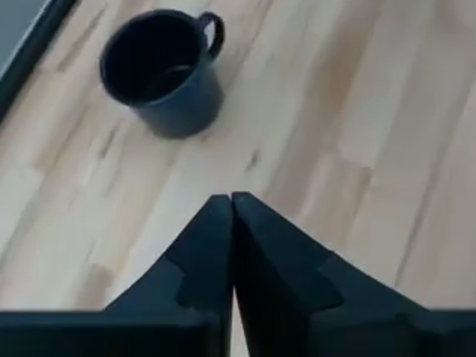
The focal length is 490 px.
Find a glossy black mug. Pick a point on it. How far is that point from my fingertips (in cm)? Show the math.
Where the fingertips would meet: at (227, 216), depth ≈ 11.0 cm
Glossy black mug: at (164, 73), depth ≈ 50.3 cm
Forward = object depth - fingertip depth = 50.3 - 11.0 = 39.3 cm
Right of the fingertips ≈ -2.8 cm
Down from the fingertips ≈ -7.8 cm
Total distance = √(forward² + right² + down²) = √(39.3² + (-2.8)² + (-7.8)²) = 40.2 cm
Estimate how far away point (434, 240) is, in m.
0.256
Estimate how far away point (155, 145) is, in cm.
50.3
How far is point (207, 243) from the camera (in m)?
0.079
